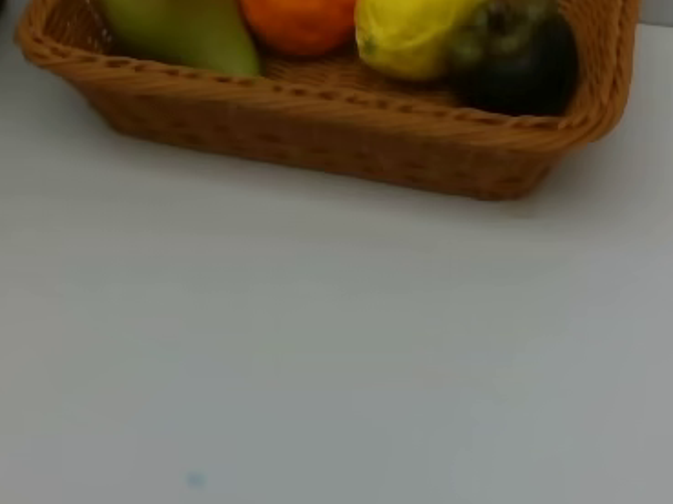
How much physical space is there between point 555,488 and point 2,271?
26.5 centimetres

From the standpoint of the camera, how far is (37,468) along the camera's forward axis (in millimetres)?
438

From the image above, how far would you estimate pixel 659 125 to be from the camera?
0.609 meters

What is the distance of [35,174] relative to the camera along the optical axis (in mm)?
559

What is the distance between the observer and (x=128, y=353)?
48.1 centimetres

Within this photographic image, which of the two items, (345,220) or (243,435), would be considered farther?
(345,220)

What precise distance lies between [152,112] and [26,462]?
193mm

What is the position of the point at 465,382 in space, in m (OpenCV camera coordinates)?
(0.056, 0.056, 0.479)

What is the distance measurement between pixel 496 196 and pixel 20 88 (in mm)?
264

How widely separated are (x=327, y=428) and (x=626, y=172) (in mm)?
226

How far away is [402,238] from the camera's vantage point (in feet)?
1.770

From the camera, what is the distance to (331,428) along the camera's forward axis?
459 mm

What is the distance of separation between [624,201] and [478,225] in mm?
77

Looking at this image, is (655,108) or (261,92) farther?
(655,108)

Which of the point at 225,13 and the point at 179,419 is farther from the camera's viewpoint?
the point at 225,13

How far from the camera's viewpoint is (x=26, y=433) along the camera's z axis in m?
0.450

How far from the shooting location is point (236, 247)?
52.9cm

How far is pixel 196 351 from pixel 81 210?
10.7 centimetres

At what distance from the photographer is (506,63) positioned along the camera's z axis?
0.538m

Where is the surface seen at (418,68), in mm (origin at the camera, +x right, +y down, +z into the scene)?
(43, -95, 584)

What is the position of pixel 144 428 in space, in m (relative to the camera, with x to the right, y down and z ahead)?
(-0.079, 0.073, 0.454)

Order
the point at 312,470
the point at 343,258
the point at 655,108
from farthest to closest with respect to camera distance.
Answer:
the point at 655,108 → the point at 343,258 → the point at 312,470

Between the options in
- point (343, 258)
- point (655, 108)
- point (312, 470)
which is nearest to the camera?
point (312, 470)
